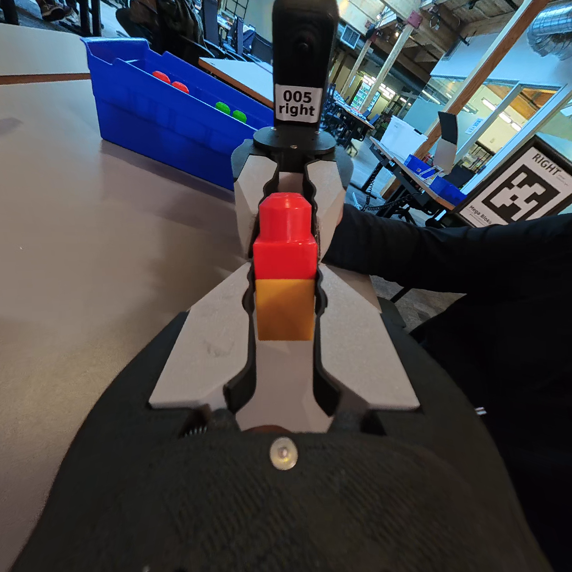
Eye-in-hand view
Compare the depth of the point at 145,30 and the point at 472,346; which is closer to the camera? the point at 472,346
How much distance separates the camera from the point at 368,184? roughly 379.5cm
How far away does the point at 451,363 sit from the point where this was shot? roughly 37.2cm
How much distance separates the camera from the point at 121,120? roughly 31.6cm
